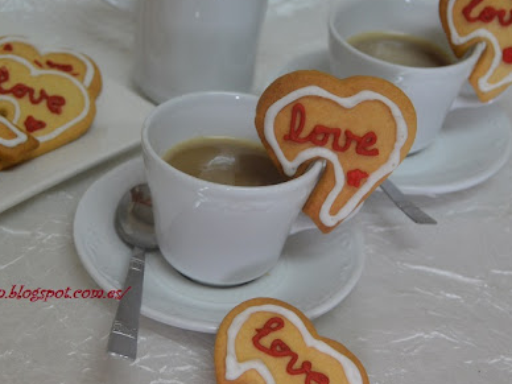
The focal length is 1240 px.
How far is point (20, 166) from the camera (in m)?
0.62
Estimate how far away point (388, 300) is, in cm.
59.5
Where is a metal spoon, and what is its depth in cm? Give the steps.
Location: (140, 243)
Edge pixels: (124, 355), (141, 184)
Size in pixels = √((141 − 124)² + (355 − 184)²) = 172 px
True size ≈ 8.1 cm
Depth = focal length × true size ÷ size in pixels = 1240 × 8.1 ÷ 172 = 58.4 cm
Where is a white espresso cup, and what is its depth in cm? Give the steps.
Location: (213, 207)
Edge pixels: (177, 98), (252, 279)
Size in pixels = √((252 − 177)² + (279 − 98)²) = 196 px
True size ≈ 8.7 cm
Depth = focal length × true size ÷ size in pixels = 1240 × 8.7 ÷ 196 = 55.0 cm
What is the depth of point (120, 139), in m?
0.65
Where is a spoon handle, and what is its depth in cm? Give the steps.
Location: (128, 309)
Edge pixels: (120, 355), (139, 248)
Size in pixels = √((139 − 120)² + (355 − 248)²) = 109 px
True size ≈ 4.7 cm
Depth = focal length × true size ÷ size in pixels = 1240 × 4.7 ÷ 109 = 53.5 cm
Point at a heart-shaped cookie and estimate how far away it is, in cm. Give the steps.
Location: (335, 136)
Edge pixels: (260, 98), (397, 165)
Size in pixels = √((397 − 260)² + (165 − 98)²) = 153 px
True size ≈ 6.7 cm
Depth = focal length × true size ÷ size in pixels = 1240 × 6.7 ÷ 153 = 54.3 cm
